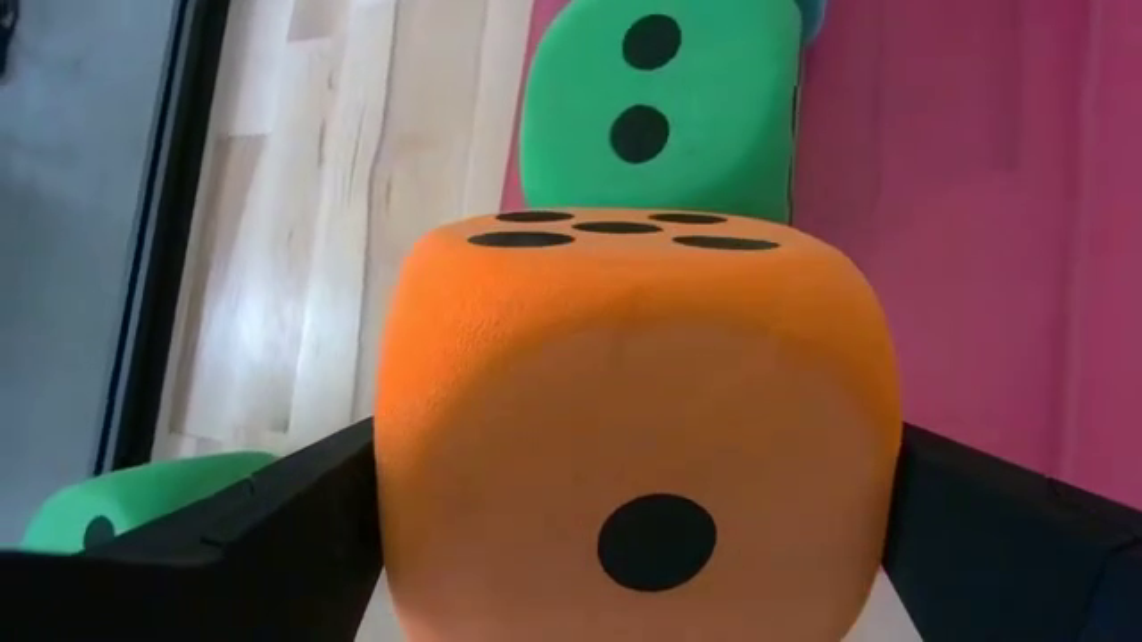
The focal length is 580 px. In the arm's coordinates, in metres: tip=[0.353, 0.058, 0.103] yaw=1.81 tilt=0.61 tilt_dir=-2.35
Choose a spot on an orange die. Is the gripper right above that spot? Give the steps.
Orange die: pixel (637, 439)
Spot straight below the gripper: (629, 426)
Error right in the picture ≈ 0.009 m
Error up in the picture ≈ -0.001 m
Picture right, in the arm's axes = (cos(yaw), sin(yaw)) = (cos(1.81), sin(1.81)) = (-0.237, 0.972)
Picture up, in the arm's axes = (-sin(yaw), cos(yaw)) = (-0.972, -0.237)
Move = error right * picture right + error up * picture up = 0.009 * (-0.237, 0.972) + (-0.001) * (-0.972, -0.237) = (-0.001, 0.009) m
New position = tip + move = (0.353, 0.058) + (-0.001, 0.009) = (0.352, 0.067) m
Length of the move = sqrt((-0.001)^2 + 0.009^2) = 0.009 m
Lined up (within 0.02 m)? 0.009 < 0.02, so yes
